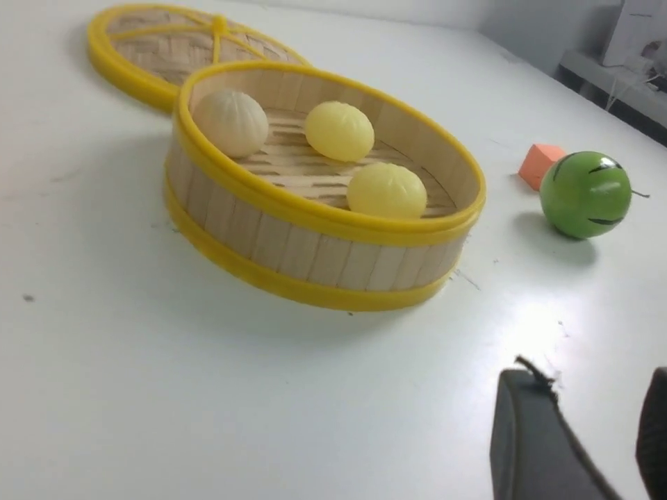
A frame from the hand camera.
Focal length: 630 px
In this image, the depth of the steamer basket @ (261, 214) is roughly 36 cm.
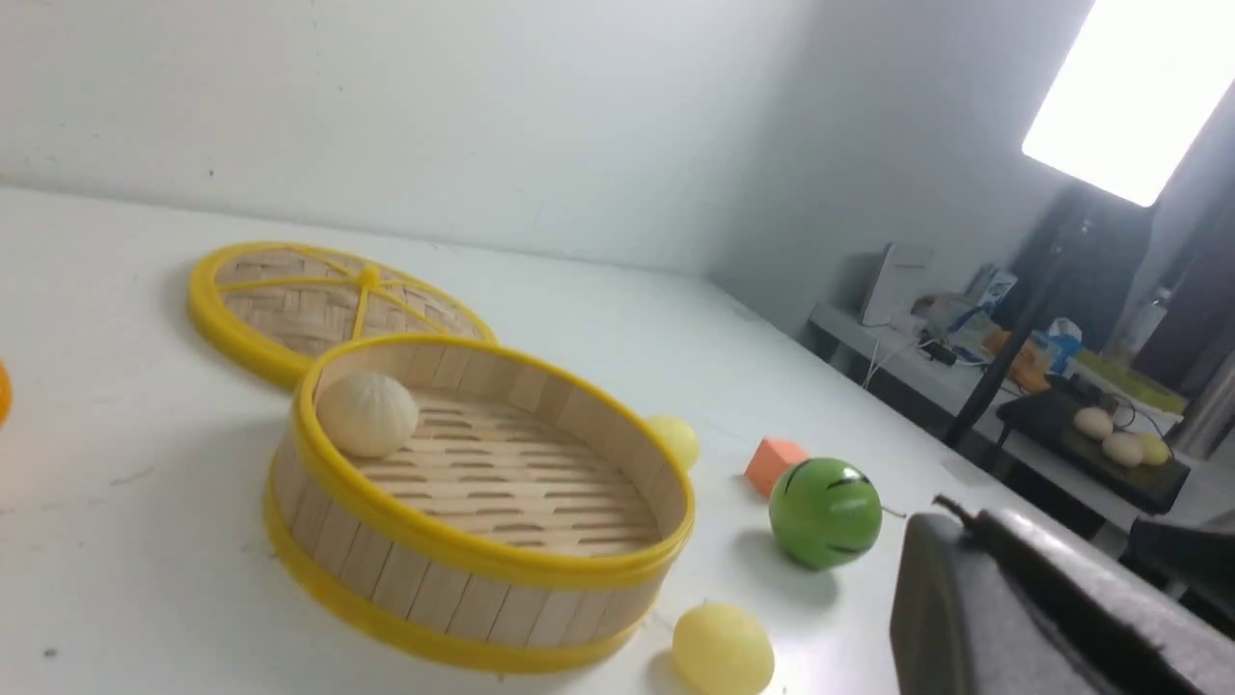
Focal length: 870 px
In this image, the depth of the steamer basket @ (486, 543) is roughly 38 cm.
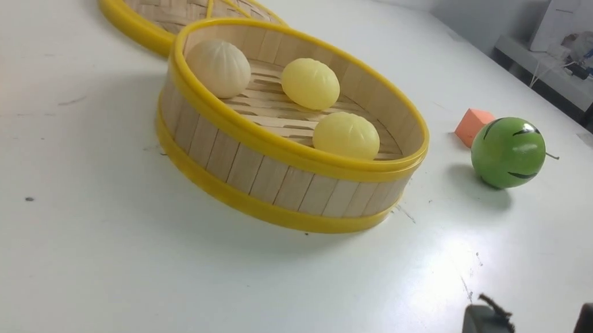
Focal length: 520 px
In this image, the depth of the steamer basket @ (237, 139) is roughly 35 cm.
